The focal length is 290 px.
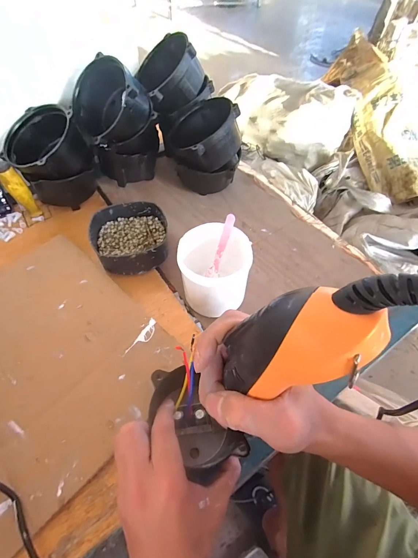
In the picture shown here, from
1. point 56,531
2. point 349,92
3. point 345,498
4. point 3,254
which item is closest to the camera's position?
point 56,531

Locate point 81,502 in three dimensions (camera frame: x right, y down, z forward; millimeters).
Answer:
(-132, 232, 301)

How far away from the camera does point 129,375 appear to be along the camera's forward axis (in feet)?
1.198

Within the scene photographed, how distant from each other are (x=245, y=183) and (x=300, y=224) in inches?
6.25

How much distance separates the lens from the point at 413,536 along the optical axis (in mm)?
424

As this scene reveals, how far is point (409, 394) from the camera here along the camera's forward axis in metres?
1.164

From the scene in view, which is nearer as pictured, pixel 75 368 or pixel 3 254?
pixel 75 368

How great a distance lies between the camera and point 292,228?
1.779ft

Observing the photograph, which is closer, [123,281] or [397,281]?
[397,281]

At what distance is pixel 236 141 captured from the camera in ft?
1.684

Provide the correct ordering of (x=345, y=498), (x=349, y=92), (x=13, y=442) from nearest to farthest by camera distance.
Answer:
(x=13, y=442) → (x=345, y=498) → (x=349, y=92)

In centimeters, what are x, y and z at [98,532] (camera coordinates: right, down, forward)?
(-11.0, 25.1, 28.8)

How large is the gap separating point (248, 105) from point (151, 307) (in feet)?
4.902

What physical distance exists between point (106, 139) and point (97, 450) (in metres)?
0.450

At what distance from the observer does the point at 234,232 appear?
394mm

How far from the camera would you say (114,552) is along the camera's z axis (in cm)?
27.6

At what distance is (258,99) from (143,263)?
1.445 meters

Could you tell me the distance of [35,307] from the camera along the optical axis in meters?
0.422

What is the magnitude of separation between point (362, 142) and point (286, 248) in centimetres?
120.6

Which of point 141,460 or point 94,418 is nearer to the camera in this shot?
point 141,460

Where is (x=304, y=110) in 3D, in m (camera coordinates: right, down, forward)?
(0.445, -0.781, 1.349)

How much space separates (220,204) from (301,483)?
52.5 cm

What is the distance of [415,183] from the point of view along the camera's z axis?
1259 millimetres
